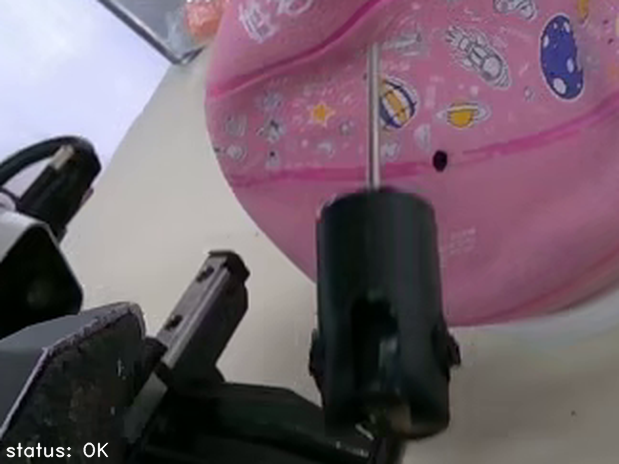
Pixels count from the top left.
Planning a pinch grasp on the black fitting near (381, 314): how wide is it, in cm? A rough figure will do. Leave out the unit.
2

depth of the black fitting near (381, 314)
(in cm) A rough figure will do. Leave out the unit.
11

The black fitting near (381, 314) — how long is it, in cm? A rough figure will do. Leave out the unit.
4

